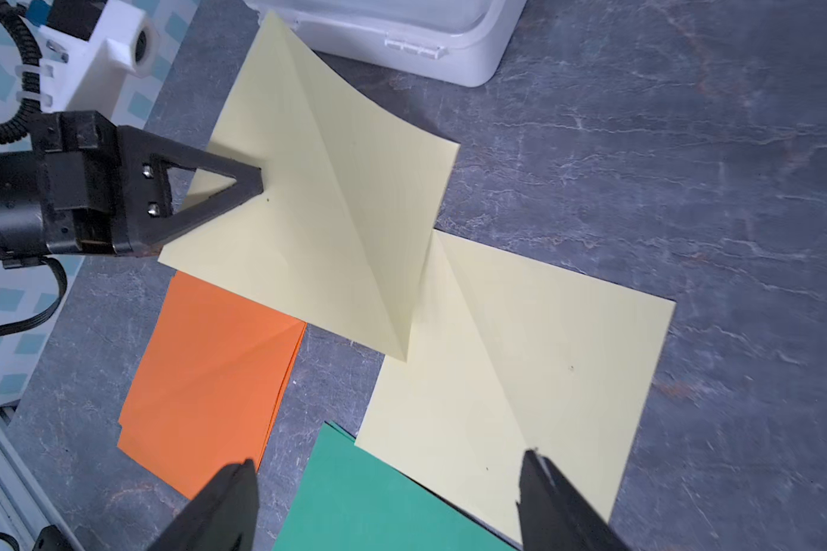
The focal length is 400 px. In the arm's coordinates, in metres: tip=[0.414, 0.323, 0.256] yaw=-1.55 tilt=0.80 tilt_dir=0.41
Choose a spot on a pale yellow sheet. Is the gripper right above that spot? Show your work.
Pale yellow sheet: at (319, 248)
Where the gripper would land: (494, 419)
Offset right in the image ≈ -0.095 m
Offset up in the image ≈ 0.106 m
Image right, in the arm's axes = (cos(yaw), sin(yaw)) = (cos(-1.55), sin(-1.55)) = (0.021, -1.000)
Image up, in the arm's axes = (-sin(yaw), cos(yaw)) = (1.000, 0.021)
Move = offset right * image right + offset up * image up = -0.095 * (0.021, -1.000) + 0.106 * (1.000, 0.021) = (0.104, 0.097) m
Target = tip + move = (0.414, 0.323) + (0.104, 0.097) = (0.518, 0.420) m
Length of the move = sqrt(0.104^2 + 0.097^2) = 0.142 m
Lined up (within 0.02 m)? 0.142 >= 0.02, so no
